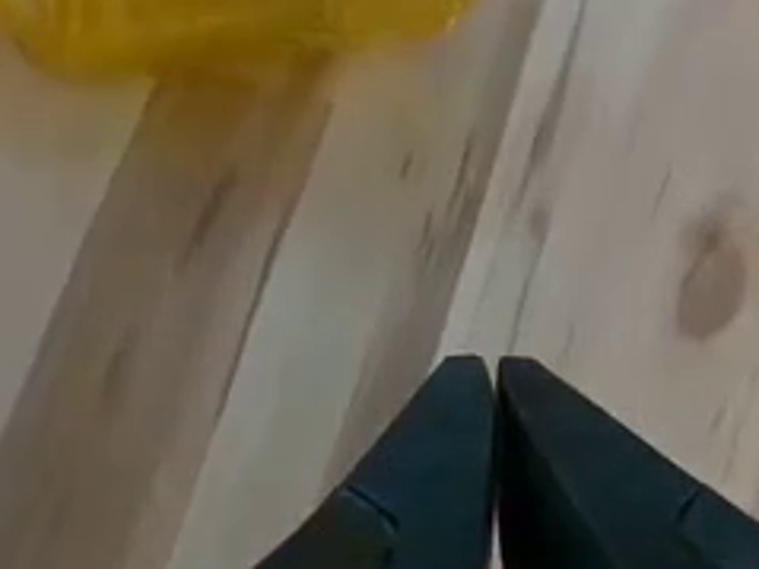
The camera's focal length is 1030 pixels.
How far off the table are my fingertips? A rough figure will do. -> 0.14 metres.
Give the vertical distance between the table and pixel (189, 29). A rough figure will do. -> 0.04 metres.
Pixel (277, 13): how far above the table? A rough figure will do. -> 0.04 metres.
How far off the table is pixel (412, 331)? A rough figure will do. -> 0.00 metres.
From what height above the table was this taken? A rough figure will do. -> 0.25 metres.
